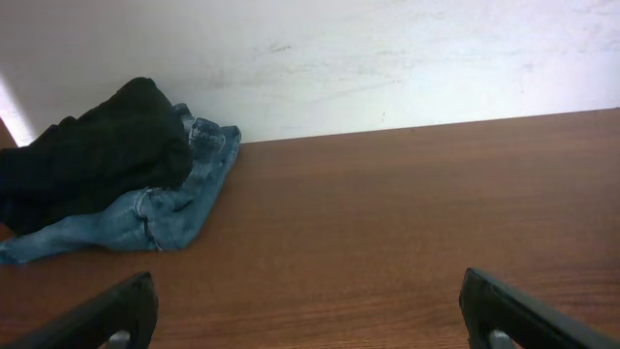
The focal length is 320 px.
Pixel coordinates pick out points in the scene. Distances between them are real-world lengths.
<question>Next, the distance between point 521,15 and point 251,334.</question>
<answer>63.6 cm</answer>
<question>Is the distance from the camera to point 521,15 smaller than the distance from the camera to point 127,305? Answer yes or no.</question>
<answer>no</answer>
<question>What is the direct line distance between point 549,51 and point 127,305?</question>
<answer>72.5 cm</answer>
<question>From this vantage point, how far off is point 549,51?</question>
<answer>56.1 cm</answer>
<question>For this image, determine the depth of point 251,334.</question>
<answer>26.4 cm</answer>
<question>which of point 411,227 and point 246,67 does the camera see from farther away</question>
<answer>point 246,67</answer>
